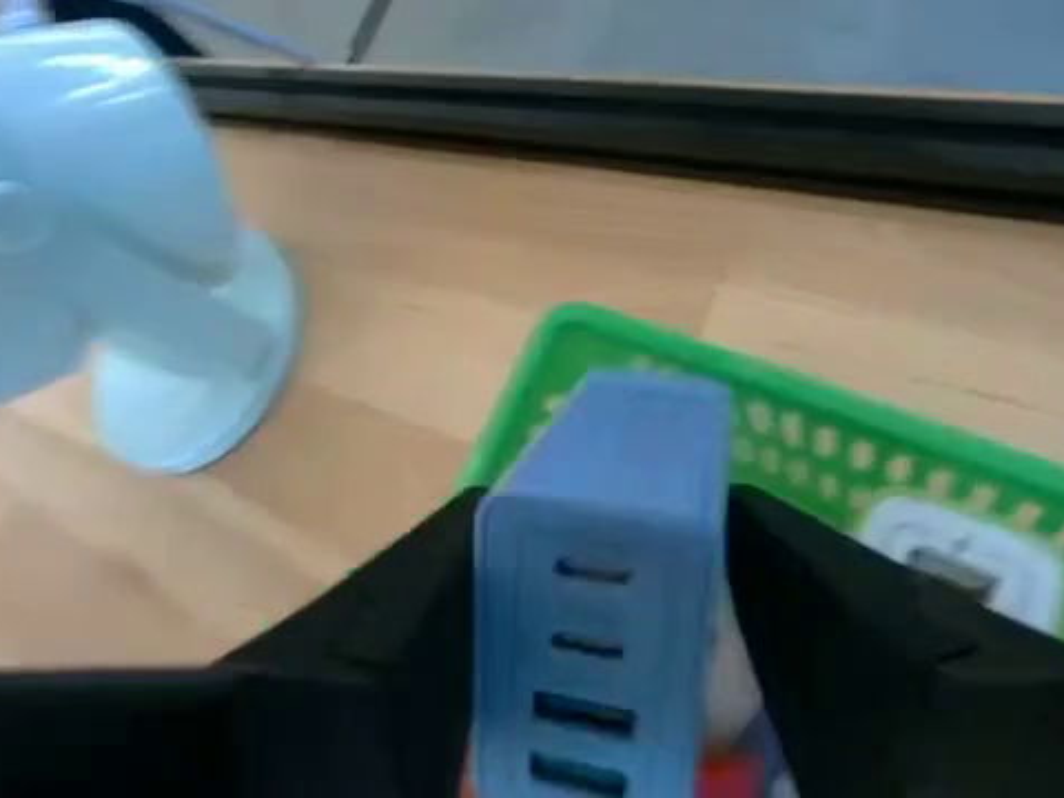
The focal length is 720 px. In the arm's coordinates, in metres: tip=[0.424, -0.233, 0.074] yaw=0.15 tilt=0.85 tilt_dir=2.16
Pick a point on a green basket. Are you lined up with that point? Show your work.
Green basket: pixel (834, 451)
Where the gripper would land if it went straight down: (618, 519)
Error right in the image ≈ 0.030 m
Error up in the image ≈ 0.017 m
Image right, in the arm's axes = (cos(yaw), sin(yaw)) = (cos(0.15), sin(0.15)) = (0.989, 0.149)
Image up, in the arm's axes = (-sin(yaw), cos(yaw)) = (-0.149, 0.989)
Move = error right × image right + error up × image up = 0.030 × (0.989, 0.149) + 0.017 × (-0.149, 0.989) = (0.027, 0.021) m
New position = tip + move = (0.424, -0.233) + (0.027, 0.021) = (0.451, -0.212) m
Length of the move = √(0.027² + 0.021²) = 0.034 m
Lined up (within 0.02 m)? 0.034 ≥ 0.02, so no
